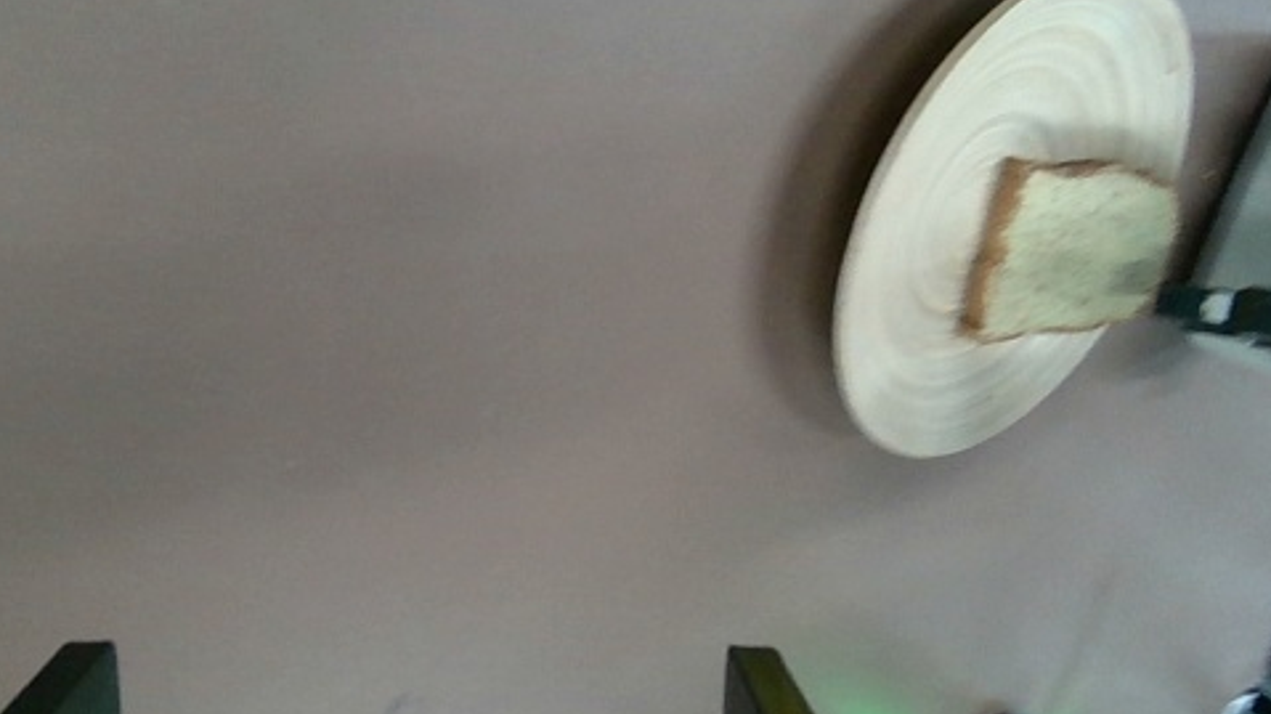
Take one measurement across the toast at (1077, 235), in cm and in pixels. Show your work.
Actual span ~ 11.0 cm
Opposite edges: (1049, 334), (1098, 163)
Apparent span = sqrt((1098 - 1049)**2 + (334 - 163)**2) = 178 px
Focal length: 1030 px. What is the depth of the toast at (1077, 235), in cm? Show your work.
Distance from the camera = focal length * actual span / apparent span = 1030 * 11.0 / 178 = 63.7 cm
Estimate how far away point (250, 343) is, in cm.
42.0
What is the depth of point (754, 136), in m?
0.52
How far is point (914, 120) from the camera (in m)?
0.51
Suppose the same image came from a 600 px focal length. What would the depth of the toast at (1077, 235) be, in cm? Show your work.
Distance from the camera = focal length * actual span / apparent span = 600 * 11.0 / 178 = 37.1 cm
